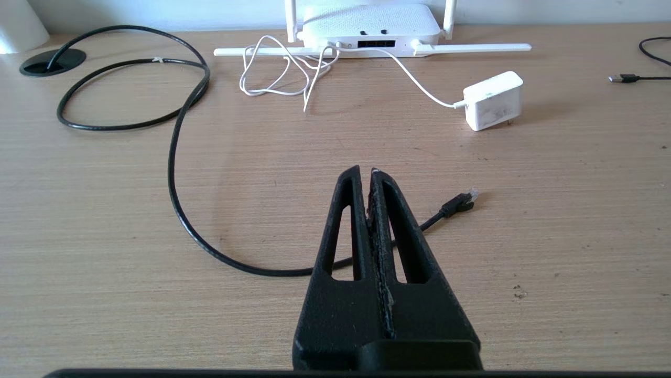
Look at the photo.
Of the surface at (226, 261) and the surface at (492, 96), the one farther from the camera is the surface at (492, 96).
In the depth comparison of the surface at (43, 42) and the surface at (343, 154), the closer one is the surface at (343, 154).
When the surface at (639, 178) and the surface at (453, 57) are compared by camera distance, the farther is the surface at (453, 57).
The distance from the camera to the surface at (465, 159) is 35.6 cm.
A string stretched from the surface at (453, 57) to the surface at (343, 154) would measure 24.9 cm.
